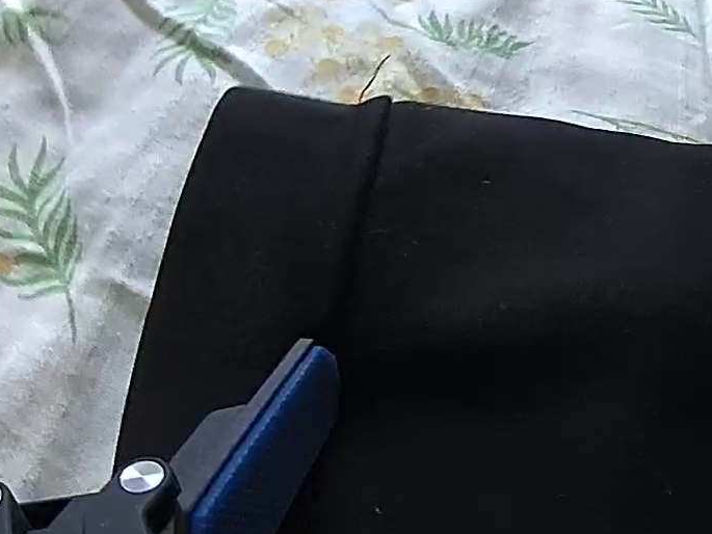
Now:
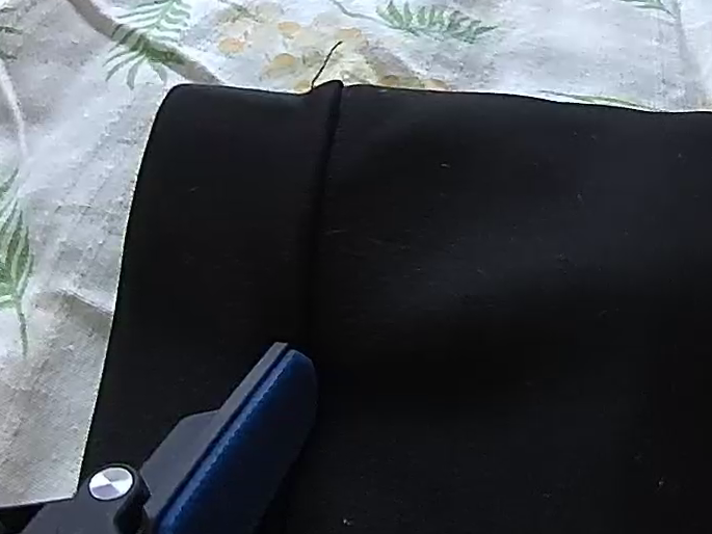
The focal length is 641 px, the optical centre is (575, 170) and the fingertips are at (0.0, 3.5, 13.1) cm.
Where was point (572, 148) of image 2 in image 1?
[600, 172]
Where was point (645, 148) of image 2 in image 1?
[667, 176]
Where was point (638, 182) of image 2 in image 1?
[663, 213]
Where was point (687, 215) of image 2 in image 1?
[706, 247]
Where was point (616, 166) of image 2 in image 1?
[640, 192]
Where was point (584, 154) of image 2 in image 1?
[611, 179]
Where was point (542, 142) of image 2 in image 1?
[572, 166]
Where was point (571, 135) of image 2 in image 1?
[600, 161]
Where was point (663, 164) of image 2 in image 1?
[683, 192]
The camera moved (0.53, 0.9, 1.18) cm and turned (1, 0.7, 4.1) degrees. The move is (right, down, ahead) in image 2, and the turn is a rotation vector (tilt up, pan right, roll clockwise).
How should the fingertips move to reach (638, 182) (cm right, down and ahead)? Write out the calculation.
Same point in image 1: (663, 213)
Lens distortion: small
Corrected for the turn = (663, 213) rotated by (-1, -0.7, -4.1) degrees = (658, 218)
Shift in y = 218 − 182 = 36 px
Pixels from centre = 218 − 170 = 48 px
Depth = (focal length × move down − pixels from centre × move ahead) / shift = (641 × 0.9 − 48 × 1.18) / 36 = (576.9 − 56.64) / 36 = 520.26 / 36 = 14.5 cm
Right of the camera = (x − centre x) × depth / focal length = (638 − 575) × 14.5 / 641 = 1.4 cm
Down from the camera = (y − centre y) × depth / focal length = (182 − 170) × 14.5 / 641 = 0.3 cm
Offset = (right, down, depth) − fingertips = (1.4, 0.3, 14.5) − (0.0, 3.5, 13.1) = (1.4, -3.2, 1.4) cm
Between the fingers? no
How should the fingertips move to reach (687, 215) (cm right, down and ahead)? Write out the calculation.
Same point in image 1: (706, 247)
Lens distortion: small
Corrected for the turn = (706, 247) rotated by (-1, -0.7, -4.1) degrees = (704, 249)
Shift in y = 249 − 215 = 34 px
Pixels from centre = 249 − 170 = 79 px
Depth = (focal length × move down − pixels from centre × move ahead) / shift = (641 × 0.9 − 79 × 1.18) / 34 = (576.9 − 93.22) / 34 = 483.68 / 34 = 14.2 cm
Right of the camera = (x − centre x) × depth / focal length = (687 − 575) × 14.2 / 641 = 2.5 cm
Down from the camera = (y − centre y) × depth / focal length = (215 − 170) × 14.2 / 641 = 1.0 cm
Offset = (right, down, depth) − fingertips = (2.5, 1.0, 14.2) − (0.0, 3.5, 13.1) = (2.5, -2.5, 1.1) cm
Between the fingers? no
